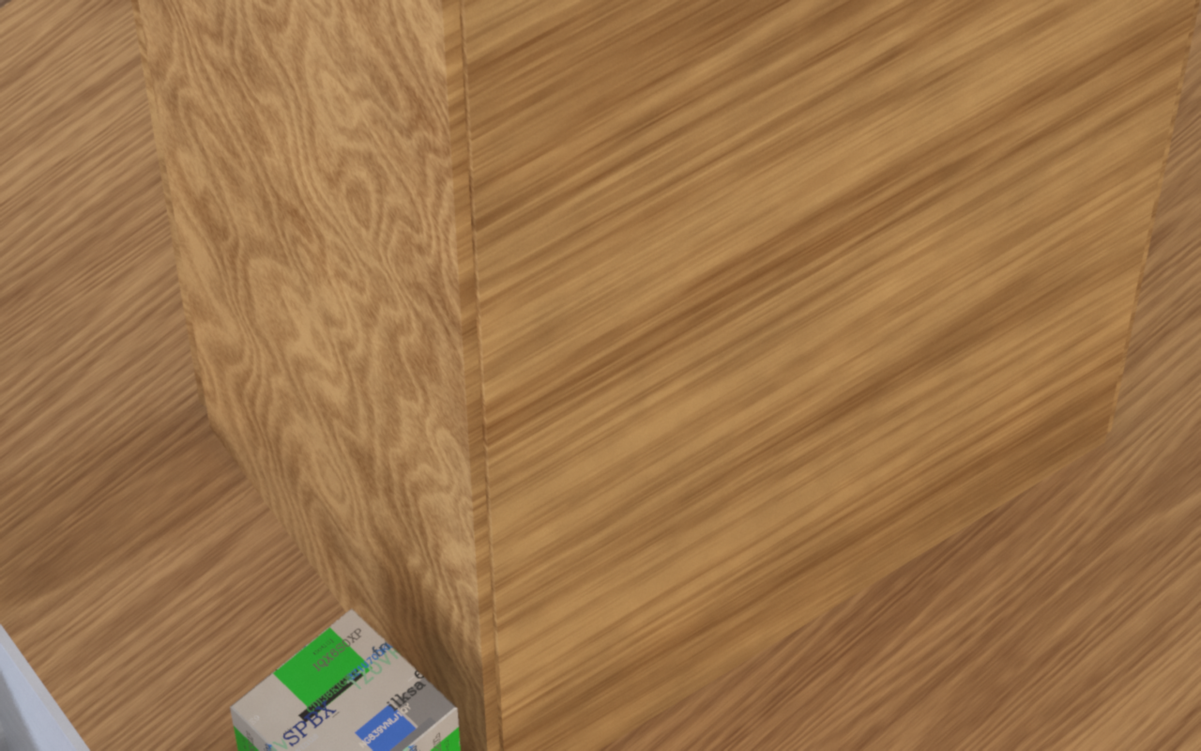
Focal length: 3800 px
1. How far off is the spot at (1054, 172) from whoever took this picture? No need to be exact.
5 feet.
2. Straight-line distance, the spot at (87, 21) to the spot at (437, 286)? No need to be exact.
2 feet.
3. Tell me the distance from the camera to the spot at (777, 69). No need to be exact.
5 feet.
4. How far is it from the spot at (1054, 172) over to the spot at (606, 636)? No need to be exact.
1 foot.
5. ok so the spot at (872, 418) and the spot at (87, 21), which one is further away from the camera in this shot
The spot at (87, 21).
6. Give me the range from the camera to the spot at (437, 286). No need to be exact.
5 feet.
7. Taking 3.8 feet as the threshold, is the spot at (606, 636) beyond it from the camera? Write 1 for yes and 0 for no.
1
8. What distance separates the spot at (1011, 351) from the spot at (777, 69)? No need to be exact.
1 foot.
